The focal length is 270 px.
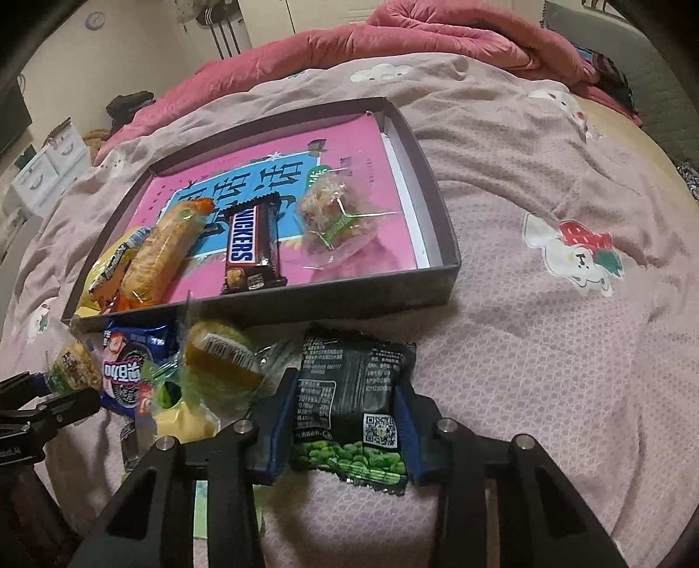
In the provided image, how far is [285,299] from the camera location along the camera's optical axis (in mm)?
111

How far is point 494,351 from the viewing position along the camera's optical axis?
103mm

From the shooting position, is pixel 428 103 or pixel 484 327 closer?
pixel 484 327

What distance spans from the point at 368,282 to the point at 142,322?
4.90 inches

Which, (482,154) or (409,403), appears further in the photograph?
(482,154)

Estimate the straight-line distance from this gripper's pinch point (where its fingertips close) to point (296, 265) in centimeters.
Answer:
6.9

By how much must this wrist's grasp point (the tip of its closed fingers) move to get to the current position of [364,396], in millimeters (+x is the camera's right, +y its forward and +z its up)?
(6, -33, 3)

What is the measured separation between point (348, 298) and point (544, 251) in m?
0.13

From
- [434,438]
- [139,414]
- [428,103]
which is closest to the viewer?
[434,438]

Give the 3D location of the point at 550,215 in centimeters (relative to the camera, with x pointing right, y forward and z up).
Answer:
(15.3, 15.0, 6.8)

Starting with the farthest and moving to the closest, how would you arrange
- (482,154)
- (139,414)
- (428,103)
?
1. (428,103)
2. (482,154)
3. (139,414)

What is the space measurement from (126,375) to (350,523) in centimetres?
13.6

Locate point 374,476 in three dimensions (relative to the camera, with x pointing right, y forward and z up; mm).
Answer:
(11, 88, -66)

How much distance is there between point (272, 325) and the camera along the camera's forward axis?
0.13m

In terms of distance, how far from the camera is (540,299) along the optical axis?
107 millimetres

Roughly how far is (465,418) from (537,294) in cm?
7.1

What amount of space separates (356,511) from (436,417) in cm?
5.0

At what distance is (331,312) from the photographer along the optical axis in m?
0.12

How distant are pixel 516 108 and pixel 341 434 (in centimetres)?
33.4

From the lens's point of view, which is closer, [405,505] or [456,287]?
[405,505]

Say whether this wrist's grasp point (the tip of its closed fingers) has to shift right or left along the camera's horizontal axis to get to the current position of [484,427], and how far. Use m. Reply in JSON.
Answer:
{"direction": "right", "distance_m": 0.053}

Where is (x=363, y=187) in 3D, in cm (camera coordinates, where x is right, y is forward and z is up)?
(1.2, 17.4, 8.2)

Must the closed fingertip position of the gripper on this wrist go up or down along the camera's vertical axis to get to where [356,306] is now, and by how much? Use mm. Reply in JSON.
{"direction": "up", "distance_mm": 36}

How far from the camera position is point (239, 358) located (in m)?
0.11

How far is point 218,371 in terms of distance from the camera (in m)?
0.10

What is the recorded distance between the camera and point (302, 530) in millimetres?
79

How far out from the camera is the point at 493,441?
70 millimetres
